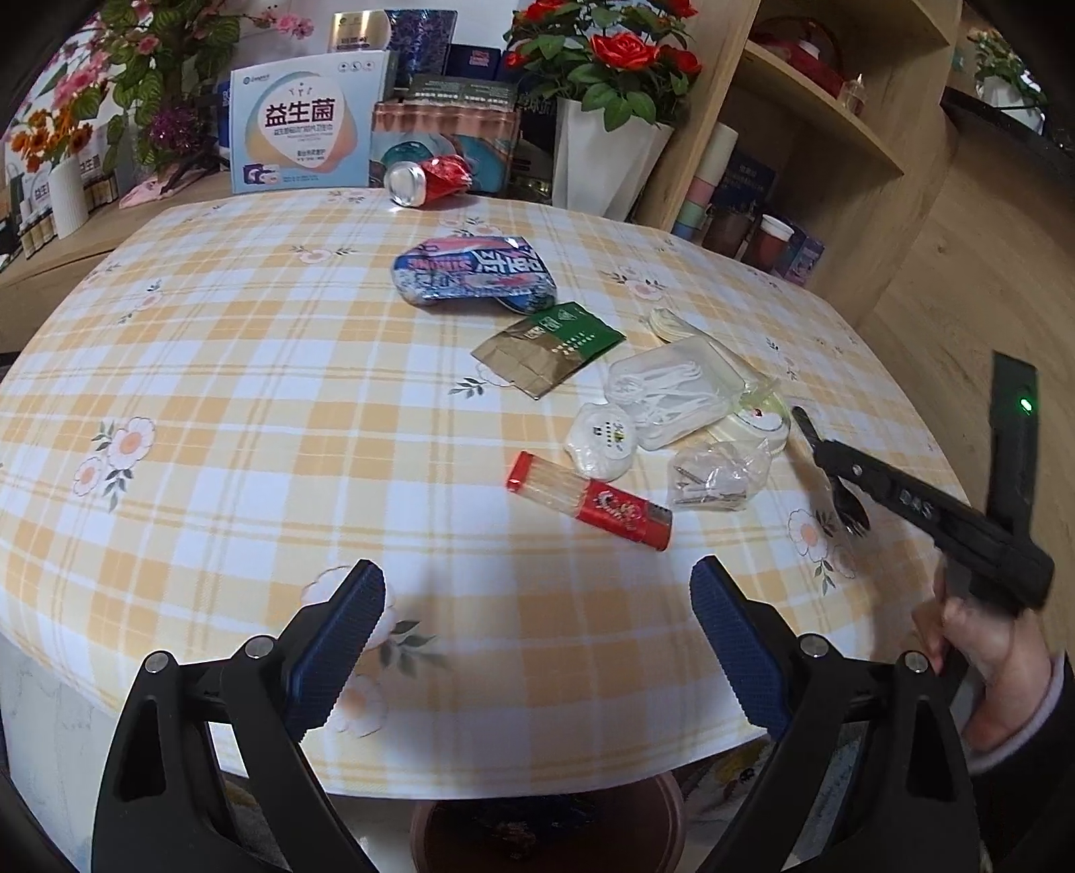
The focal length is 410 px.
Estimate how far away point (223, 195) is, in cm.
45.6
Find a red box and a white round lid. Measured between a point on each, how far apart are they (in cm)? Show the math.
Red box: at (588, 500), depth ~ 19.3 cm
White round lid: at (600, 439), depth ~ 21.1 cm
Offset across the image ~ 3.0 cm
Depth offset = 21.1 - 19.3 = 1.8 cm
Distance = sqrt(offset across the image**2 + depth offset**2) = sqrt(3.0**2 + 1.8**2) = 3.5 cm
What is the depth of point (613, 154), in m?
0.46
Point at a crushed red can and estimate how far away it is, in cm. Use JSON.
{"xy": [431, 178], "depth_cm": 37.1}
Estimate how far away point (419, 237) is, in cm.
35.1
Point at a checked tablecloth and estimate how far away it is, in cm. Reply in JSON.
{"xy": [235, 417], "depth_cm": 18.2}
